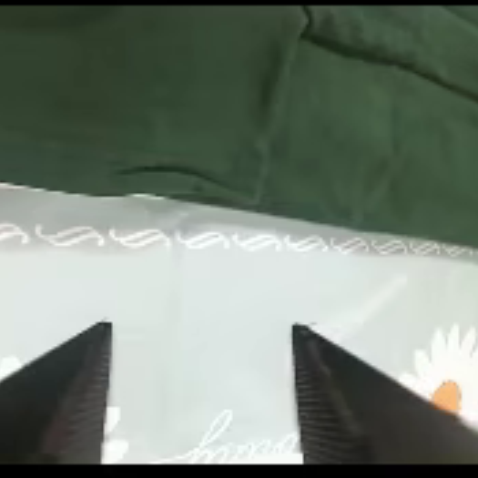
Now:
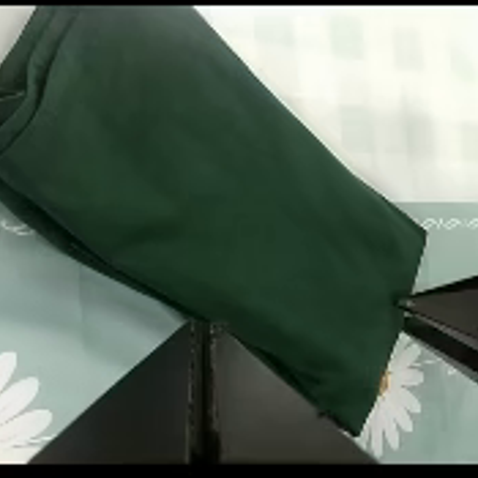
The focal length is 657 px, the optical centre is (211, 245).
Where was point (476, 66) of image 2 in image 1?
out of view
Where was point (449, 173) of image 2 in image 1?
out of view
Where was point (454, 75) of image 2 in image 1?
out of view
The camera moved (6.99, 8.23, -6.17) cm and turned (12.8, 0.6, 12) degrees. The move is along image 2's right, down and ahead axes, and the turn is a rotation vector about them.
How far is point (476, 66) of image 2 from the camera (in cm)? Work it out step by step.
Same point in image 1: out of view, so can't triangulate
Depth ≈ 63.5 cm
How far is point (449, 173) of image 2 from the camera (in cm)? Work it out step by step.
Same point in image 1: out of view, so can't triangulate
Depth ≈ 58.6 cm
